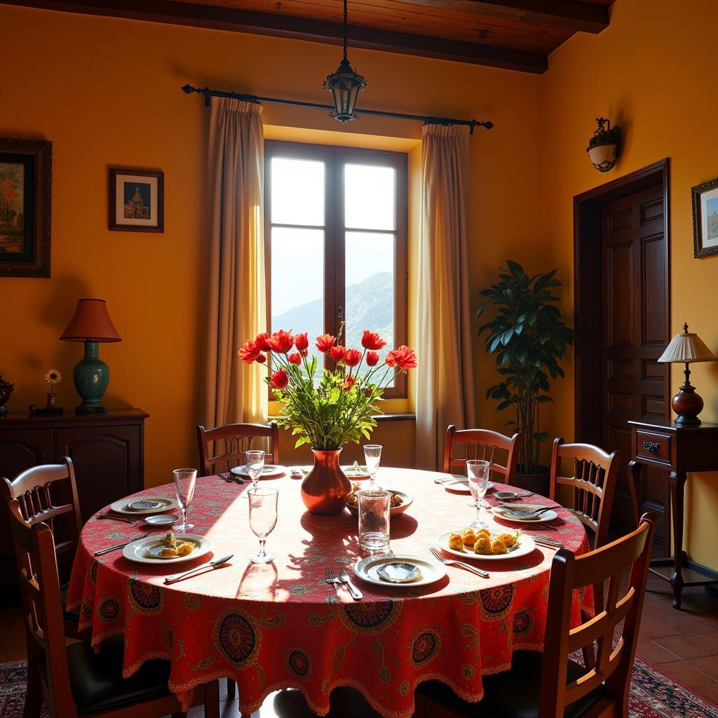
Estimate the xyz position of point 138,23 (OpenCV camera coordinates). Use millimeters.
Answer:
(-1390, -2114, 3764)

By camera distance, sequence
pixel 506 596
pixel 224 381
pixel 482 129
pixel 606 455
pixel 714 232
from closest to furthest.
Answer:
1. pixel 506 596
2. pixel 606 455
3. pixel 714 232
4. pixel 224 381
5. pixel 482 129

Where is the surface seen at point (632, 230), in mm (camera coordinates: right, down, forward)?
(1807, -851, 3951)

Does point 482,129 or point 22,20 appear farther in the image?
point 482,129

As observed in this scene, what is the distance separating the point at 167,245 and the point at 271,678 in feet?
10.2

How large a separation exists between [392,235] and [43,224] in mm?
2360

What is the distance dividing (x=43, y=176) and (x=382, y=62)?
239 cm

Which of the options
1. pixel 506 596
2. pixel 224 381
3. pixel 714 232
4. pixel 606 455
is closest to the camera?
pixel 506 596

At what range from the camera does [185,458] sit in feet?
12.6

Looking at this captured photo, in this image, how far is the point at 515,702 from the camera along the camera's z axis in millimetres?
1347

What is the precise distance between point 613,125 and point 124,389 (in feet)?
11.7

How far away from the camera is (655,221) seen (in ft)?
12.2

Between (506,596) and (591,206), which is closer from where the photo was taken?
(506,596)

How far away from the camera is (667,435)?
2.92 meters

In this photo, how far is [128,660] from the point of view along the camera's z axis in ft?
4.34

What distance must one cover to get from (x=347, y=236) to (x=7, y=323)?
2297 millimetres

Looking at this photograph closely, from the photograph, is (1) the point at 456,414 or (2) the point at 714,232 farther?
(1) the point at 456,414

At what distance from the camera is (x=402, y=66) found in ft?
14.0

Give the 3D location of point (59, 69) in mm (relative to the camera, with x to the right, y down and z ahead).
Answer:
(-1825, -1761, 3637)

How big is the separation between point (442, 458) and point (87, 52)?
136 inches

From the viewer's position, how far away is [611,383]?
416 centimetres

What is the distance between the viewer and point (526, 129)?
4602mm

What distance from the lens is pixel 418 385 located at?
4.23 m
